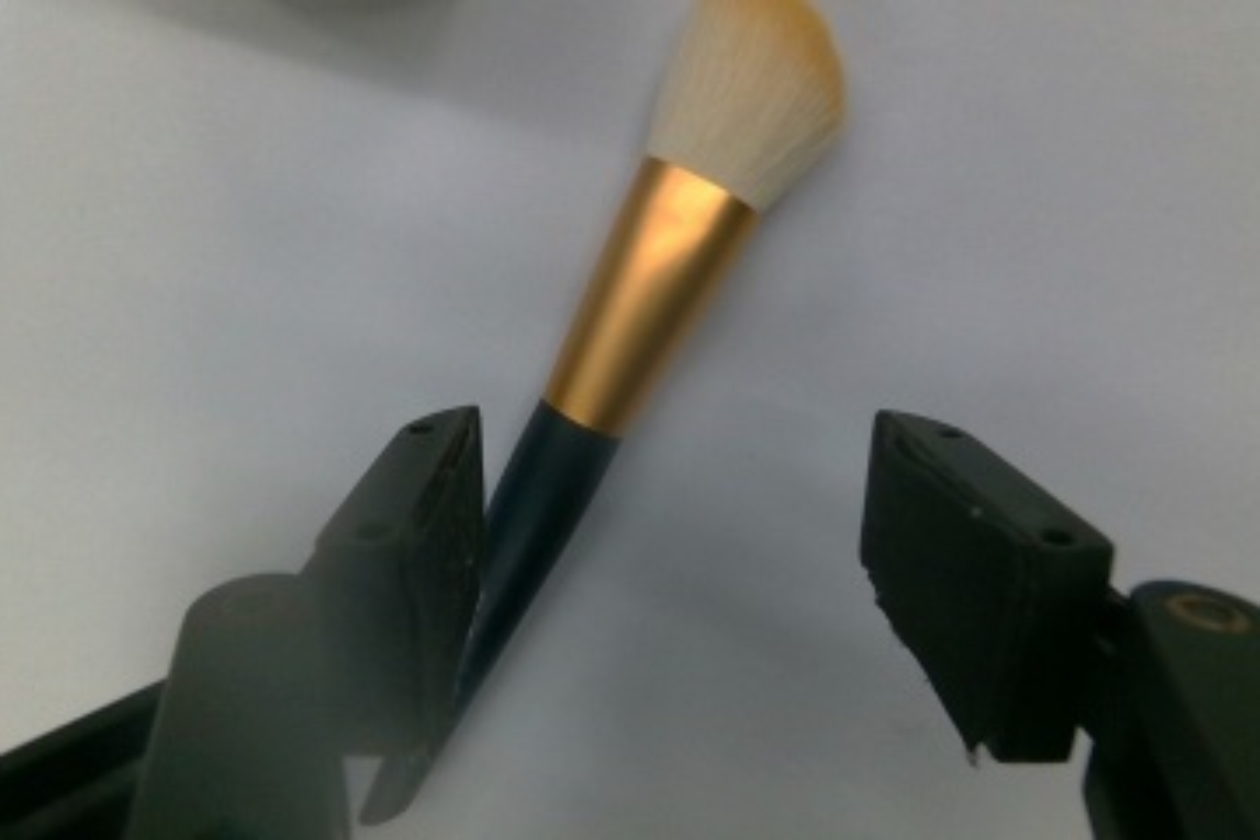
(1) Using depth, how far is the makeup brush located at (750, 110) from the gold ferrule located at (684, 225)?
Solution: 2.1 cm
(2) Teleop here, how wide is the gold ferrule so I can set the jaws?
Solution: 1.9 cm
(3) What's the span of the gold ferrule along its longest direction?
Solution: 4.7 cm
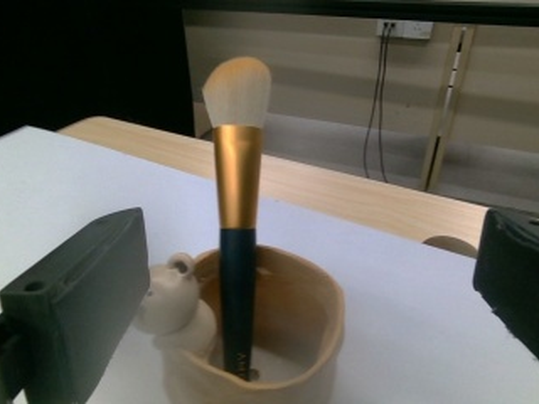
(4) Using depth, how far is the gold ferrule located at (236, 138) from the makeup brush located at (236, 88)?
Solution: 2.2 cm
